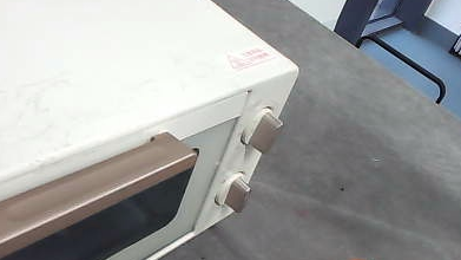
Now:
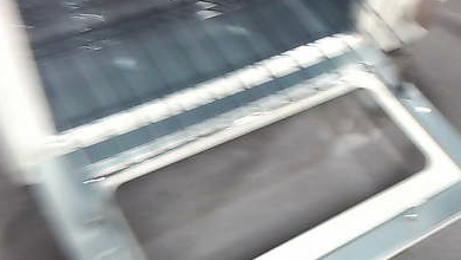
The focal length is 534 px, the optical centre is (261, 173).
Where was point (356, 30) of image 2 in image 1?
[176, 218]
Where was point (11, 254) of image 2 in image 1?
out of view
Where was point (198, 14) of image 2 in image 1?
hidden
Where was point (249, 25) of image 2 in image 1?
hidden
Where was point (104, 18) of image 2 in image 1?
out of view
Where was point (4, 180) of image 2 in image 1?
out of view
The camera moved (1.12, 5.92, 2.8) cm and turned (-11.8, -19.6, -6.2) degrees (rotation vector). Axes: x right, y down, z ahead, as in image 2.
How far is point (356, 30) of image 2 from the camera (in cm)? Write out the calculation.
Match in image 1: (176, 218)
Lens distortion: small
With the camera's turn undone = (176, 218) rotated by (11.8, 19.6, 6.2) degrees = (363, 107)
Shift in y = 107 - 30 = 77 px
Pixels from centre = 107 - 173 = -66 px
Depth = (focal length * move down - pixels from centre * move ahead) / shift = (534 * 5.92 - (-66) * 2.8) / 77 = (3161.28 - (-184.8)) / 77 = 3346.08 / 77 = 43.5 cm
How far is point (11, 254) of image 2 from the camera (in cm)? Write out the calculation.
Match in image 1: out of view, so can't triangulate
Depth by eye ~ 34.9 cm
